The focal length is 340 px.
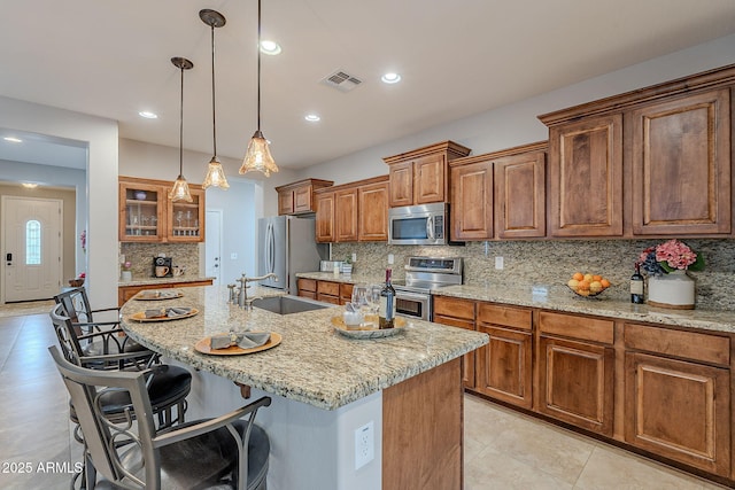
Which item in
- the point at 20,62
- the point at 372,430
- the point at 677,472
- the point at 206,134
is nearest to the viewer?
the point at 372,430

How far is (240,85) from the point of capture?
3008mm

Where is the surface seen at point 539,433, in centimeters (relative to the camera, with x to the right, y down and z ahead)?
(124, 136, 248)

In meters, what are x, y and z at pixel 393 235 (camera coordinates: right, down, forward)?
(0.31, -0.11, 4.06)

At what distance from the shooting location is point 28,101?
3.32 m

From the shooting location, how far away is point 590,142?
2.55m

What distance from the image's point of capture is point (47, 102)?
11.0 ft

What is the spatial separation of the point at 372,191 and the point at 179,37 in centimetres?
263

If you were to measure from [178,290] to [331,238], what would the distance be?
2424 mm

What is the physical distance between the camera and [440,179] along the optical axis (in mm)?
3559

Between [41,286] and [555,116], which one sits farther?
[41,286]

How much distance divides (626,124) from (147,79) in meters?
3.74

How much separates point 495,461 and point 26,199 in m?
9.98

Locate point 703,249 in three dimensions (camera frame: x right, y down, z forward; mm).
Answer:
(2312, 32, 2365)

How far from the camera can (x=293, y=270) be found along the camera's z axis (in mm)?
5078

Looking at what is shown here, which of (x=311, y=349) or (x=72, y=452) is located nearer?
(x=311, y=349)

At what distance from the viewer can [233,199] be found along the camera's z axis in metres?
7.73

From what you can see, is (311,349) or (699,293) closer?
(311,349)

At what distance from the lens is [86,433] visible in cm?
106

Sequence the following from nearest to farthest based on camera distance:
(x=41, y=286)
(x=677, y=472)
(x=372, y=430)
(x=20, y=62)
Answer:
1. (x=372, y=430)
2. (x=677, y=472)
3. (x=20, y=62)
4. (x=41, y=286)

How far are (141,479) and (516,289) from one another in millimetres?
3050

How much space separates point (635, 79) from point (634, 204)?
1083 millimetres

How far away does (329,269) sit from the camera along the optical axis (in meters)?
5.34
